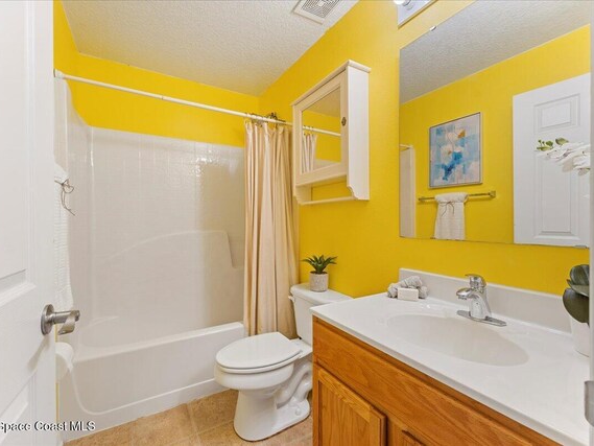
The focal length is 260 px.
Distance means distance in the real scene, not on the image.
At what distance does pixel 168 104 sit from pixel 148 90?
0.17 m

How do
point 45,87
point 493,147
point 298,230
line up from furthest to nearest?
1. point 298,230
2. point 493,147
3. point 45,87

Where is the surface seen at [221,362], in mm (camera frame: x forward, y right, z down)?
(1259, -368, 679)

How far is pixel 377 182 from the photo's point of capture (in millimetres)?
1350

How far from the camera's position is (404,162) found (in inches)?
47.9

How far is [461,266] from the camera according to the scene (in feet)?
3.37

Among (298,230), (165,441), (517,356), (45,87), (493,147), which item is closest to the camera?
(45,87)

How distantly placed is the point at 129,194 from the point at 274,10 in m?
1.61

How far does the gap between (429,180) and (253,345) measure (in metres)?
1.21

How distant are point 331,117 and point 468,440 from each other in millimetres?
1398

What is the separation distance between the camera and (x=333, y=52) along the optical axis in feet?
5.30

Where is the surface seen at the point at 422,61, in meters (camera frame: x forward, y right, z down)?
(1.15, 0.54, -0.70)

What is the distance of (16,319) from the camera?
1.48 ft

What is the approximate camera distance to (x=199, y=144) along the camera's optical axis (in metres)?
2.26

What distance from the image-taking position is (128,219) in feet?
6.54

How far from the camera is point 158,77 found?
210 cm

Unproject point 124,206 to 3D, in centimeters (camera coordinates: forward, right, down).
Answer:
(197, -133, -13)

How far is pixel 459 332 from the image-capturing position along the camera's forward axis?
2.96 ft

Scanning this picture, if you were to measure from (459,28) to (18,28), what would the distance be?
1346mm

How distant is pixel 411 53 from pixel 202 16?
3.94 feet

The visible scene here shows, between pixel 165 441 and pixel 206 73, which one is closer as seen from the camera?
pixel 165 441

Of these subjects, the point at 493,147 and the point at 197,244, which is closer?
the point at 493,147

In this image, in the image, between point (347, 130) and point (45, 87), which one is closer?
point (45, 87)
